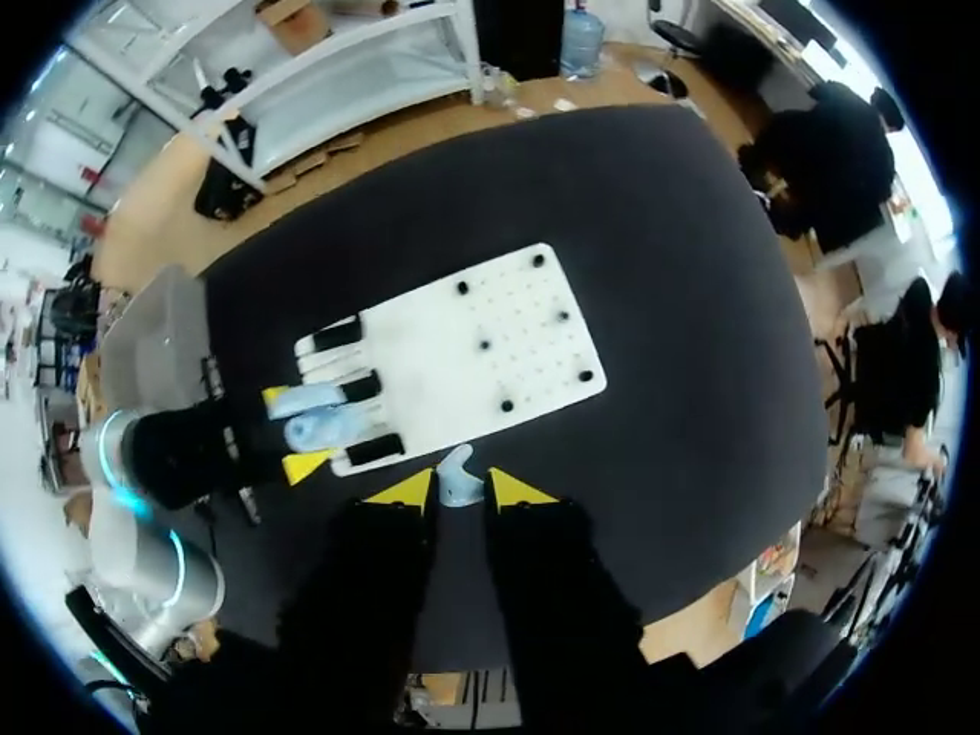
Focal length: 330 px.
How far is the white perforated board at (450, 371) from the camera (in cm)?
32.8
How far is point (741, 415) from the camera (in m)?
0.280
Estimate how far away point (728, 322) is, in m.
0.292
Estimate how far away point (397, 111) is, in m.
1.182
